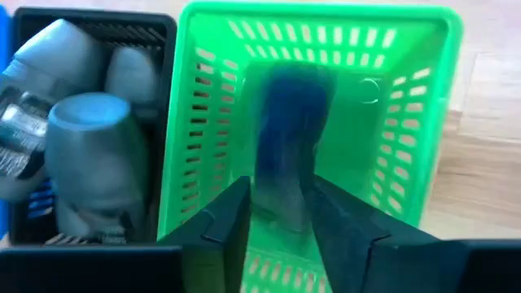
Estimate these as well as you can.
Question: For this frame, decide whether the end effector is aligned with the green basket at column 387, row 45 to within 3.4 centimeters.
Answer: no

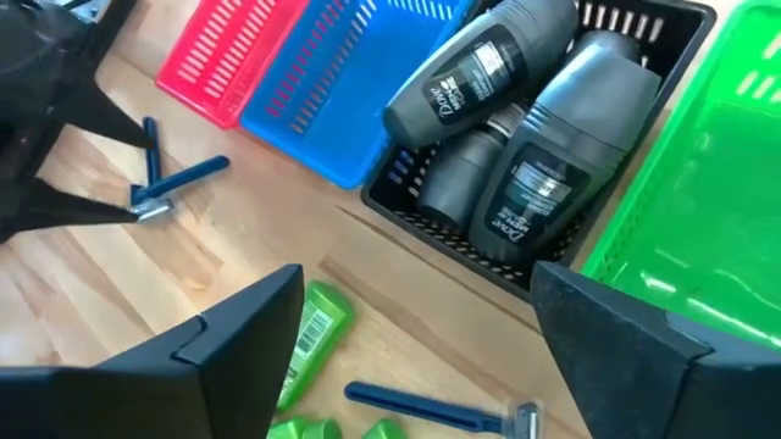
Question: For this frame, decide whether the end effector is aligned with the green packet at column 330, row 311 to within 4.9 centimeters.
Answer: no

